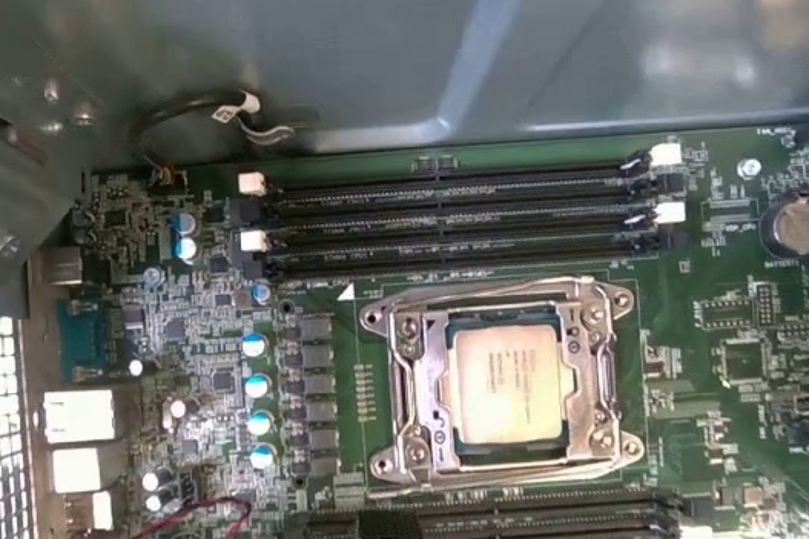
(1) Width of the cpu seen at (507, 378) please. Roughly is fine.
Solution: roughly 0.05 m
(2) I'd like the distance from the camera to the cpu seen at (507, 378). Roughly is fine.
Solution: roughly 0.22 m
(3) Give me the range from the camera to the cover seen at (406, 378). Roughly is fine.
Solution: roughly 0.22 m
